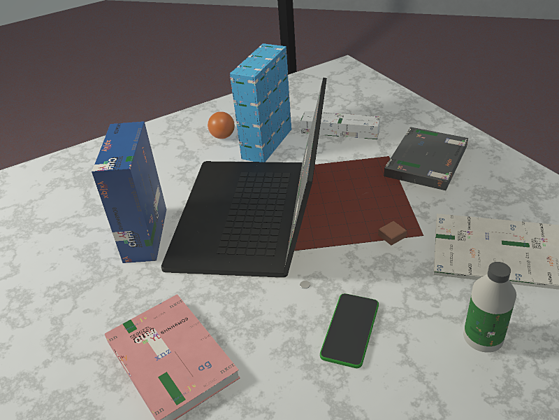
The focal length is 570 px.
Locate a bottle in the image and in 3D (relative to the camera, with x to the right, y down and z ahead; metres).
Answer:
(490,309), at (0.305, 0.144, 0.828)

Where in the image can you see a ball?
[221,124]

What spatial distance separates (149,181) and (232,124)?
14.35 inches

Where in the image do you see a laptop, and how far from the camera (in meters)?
(244, 215), 1.166 meters

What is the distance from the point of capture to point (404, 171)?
48.25 inches

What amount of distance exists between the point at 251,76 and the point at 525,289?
667 mm

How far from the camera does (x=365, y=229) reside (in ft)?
3.691

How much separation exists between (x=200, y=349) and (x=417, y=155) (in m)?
0.660

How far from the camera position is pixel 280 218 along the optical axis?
1.151 metres

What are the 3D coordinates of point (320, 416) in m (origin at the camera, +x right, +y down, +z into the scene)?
(0.059, 0.297, 0.823)

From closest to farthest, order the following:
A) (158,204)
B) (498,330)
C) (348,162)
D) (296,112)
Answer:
(498,330)
(158,204)
(348,162)
(296,112)

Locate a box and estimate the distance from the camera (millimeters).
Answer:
[261,101], 1245 millimeters

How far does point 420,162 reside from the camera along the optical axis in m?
1.245

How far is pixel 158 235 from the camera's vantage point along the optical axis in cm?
112.8

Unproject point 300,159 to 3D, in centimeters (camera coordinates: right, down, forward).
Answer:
(4.8, -11.8, 133.2)

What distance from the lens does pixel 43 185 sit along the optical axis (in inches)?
52.08

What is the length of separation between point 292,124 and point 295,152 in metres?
0.129

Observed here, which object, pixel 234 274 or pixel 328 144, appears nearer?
pixel 234 274

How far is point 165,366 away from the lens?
884mm

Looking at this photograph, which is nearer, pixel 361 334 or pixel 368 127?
pixel 361 334

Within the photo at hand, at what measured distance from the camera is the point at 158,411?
0.824 m
